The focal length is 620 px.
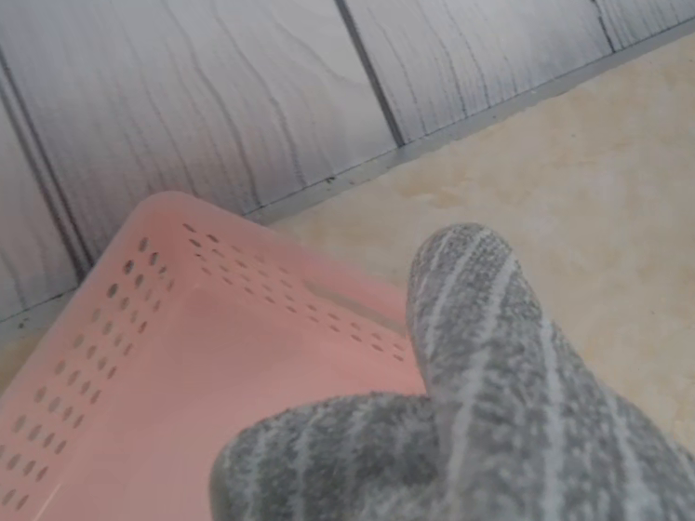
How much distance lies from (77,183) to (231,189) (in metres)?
0.092

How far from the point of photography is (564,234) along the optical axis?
445 millimetres

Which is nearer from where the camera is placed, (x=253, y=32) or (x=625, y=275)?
(x=253, y=32)

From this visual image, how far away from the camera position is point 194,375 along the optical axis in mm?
406

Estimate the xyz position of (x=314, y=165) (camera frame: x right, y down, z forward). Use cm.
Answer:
(-1.9, -6.5, 47.5)

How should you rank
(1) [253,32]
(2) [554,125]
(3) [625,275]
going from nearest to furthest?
(1) [253,32] → (3) [625,275] → (2) [554,125]

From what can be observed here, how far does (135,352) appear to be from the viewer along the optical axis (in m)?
0.407

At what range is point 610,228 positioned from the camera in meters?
0.445

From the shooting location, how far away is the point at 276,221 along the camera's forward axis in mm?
455

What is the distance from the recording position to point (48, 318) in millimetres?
440

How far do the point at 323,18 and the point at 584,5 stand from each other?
240 mm

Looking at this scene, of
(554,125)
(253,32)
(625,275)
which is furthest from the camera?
(554,125)

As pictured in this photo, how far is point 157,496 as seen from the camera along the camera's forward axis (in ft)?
1.245

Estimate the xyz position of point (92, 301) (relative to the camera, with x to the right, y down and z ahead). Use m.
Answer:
(-0.123, 0.020, 0.356)

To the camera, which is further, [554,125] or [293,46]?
[554,125]

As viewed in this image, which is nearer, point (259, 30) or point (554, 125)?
point (259, 30)

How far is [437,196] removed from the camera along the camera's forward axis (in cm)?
46.1

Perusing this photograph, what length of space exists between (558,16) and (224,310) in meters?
0.332

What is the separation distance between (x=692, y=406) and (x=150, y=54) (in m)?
0.386

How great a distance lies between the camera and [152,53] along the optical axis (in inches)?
14.03

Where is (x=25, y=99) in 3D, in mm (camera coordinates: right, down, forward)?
(-150, -74, 346)

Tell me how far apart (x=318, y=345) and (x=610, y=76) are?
0.332 metres

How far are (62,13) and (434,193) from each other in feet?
0.803
